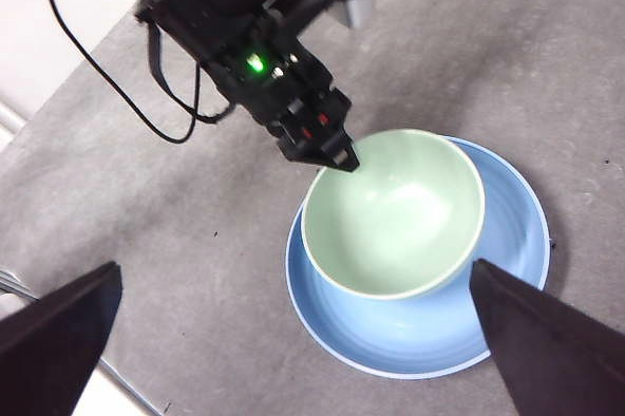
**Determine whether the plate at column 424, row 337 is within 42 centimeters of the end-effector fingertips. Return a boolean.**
true

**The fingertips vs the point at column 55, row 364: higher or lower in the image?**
higher

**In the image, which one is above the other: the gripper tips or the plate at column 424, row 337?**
the gripper tips

